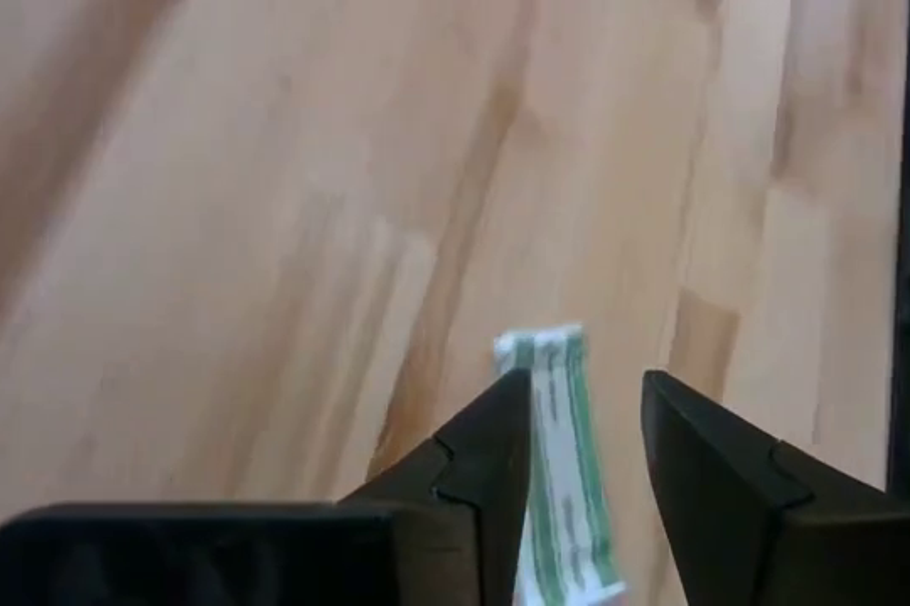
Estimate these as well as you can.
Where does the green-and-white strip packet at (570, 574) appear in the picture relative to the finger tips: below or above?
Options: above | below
below
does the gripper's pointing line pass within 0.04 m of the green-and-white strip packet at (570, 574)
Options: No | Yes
No
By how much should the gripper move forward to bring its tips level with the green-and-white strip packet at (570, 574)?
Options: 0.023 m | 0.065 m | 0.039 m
0.039 m
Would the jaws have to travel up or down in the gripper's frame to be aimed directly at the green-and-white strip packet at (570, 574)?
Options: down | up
down
